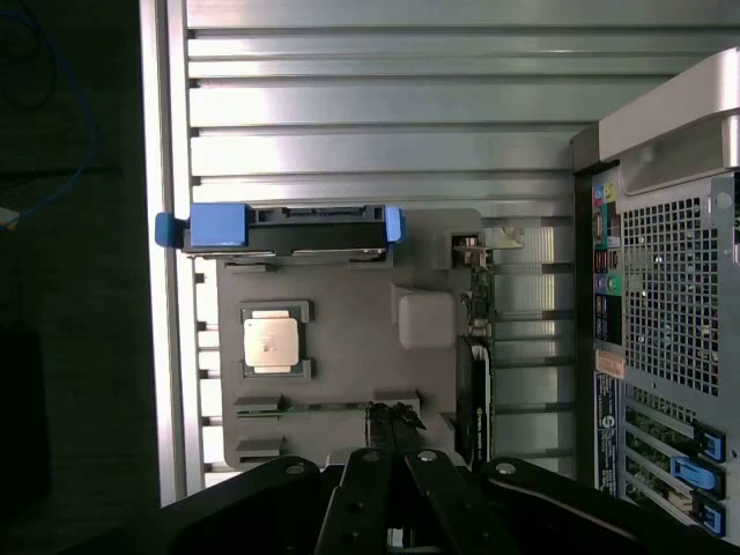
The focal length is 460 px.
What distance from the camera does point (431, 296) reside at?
0.236 meters

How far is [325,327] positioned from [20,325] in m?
1.341

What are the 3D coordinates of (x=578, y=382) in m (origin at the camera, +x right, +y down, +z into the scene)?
(0.173, 0.082, 0.375)

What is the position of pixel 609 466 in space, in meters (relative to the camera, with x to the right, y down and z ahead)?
(0.198, 0.151, 0.370)

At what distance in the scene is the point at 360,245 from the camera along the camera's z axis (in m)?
0.223

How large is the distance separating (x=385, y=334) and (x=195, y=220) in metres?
0.200

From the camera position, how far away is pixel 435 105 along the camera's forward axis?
1.239ft

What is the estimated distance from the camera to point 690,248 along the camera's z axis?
264 mm

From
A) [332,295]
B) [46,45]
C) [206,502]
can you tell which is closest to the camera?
[206,502]

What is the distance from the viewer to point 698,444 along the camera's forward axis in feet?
0.852

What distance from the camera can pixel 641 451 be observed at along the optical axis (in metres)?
0.330

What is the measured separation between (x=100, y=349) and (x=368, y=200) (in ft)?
4.036

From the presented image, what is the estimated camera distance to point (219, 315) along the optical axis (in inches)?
14.58

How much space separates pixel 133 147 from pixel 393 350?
3.993ft

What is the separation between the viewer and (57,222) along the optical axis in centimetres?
128.7

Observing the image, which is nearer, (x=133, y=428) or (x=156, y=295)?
(x=156, y=295)

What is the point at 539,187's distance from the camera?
38.3cm

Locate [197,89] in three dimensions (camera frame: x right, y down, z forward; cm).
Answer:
(-14.2, -16.0, 37.4)

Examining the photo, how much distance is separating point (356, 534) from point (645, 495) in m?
0.343

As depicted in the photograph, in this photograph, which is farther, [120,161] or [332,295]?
[120,161]

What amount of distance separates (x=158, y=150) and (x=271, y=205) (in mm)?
102

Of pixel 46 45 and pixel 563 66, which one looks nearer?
pixel 563 66

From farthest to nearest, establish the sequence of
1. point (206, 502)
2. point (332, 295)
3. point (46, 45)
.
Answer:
point (46, 45) → point (332, 295) → point (206, 502)
